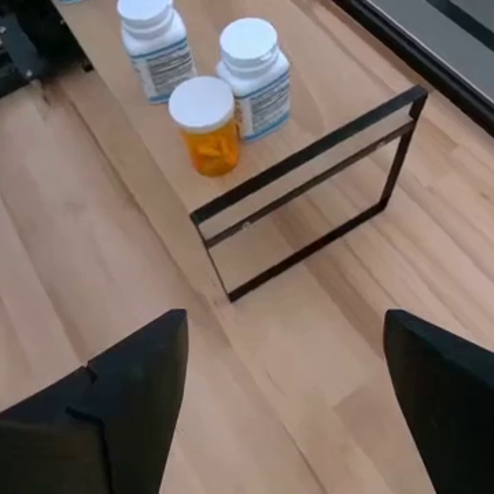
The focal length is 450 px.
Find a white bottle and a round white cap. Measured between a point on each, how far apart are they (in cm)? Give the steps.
White bottle: pixel (153, 28), depth: about 32.7 cm
Round white cap: pixel (247, 40), depth: about 30.2 cm
Difference in the image plane: about 7.3 cm
Depth difference = 32.7 - 30.2 = 2.5 cm
Distance = sqrt(difference in the image plane^2 + depth difference^2) = sqrt(7.3^2 + 2.5^2) = 7.7 cm
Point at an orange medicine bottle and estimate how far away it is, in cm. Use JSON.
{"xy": [202, 98], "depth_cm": 30.7}
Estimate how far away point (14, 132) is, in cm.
59.1
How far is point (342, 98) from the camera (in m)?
0.380
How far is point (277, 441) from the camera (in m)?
0.413
